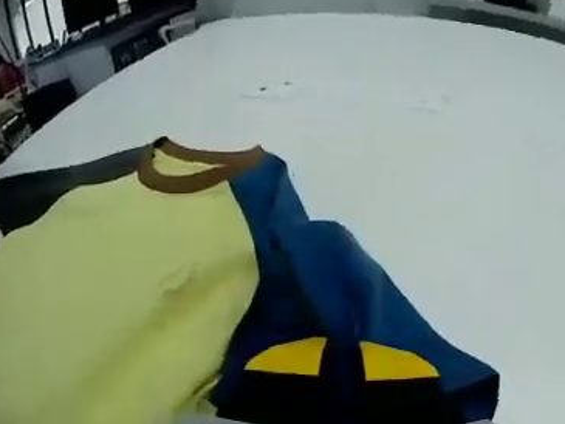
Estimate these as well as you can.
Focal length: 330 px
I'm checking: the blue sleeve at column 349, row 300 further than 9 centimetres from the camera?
Yes
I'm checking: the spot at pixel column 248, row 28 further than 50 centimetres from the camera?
Yes
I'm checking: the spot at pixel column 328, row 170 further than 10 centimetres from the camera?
Yes
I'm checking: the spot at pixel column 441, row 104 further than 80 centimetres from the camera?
No
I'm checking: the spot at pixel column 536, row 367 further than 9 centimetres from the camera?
Yes
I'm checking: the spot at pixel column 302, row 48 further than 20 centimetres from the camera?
Yes
